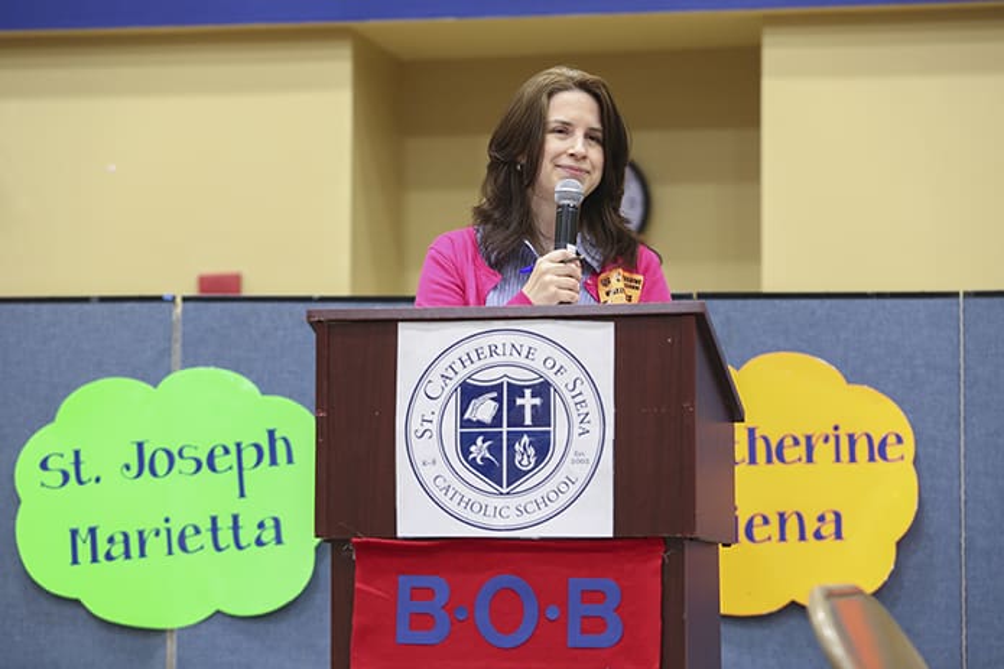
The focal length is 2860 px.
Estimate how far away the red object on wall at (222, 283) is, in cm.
1203.1
